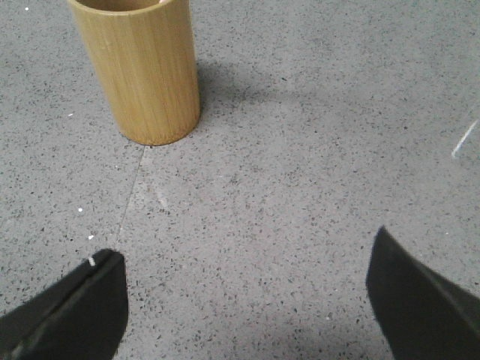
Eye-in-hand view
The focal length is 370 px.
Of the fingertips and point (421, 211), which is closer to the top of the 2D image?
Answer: Point (421, 211) is closer to the top edge than the fingertips.
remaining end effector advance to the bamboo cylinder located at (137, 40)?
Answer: The bamboo cylinder is 0.161 m ahead.
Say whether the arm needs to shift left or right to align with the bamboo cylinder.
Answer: Going by the photo, left.
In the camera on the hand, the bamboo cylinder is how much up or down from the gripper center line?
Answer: It's 0.065 m up.
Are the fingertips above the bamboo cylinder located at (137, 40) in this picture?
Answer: No.
